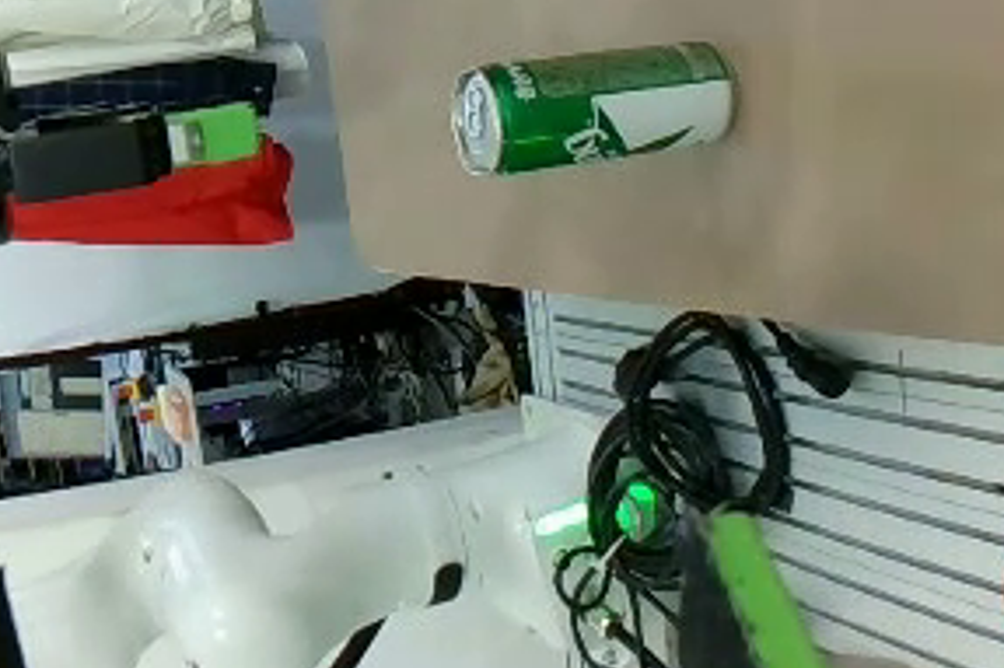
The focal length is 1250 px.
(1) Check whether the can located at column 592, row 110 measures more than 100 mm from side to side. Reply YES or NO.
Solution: NO
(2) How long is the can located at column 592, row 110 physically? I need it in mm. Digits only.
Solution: 140
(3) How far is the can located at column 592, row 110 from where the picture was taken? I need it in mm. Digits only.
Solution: 569
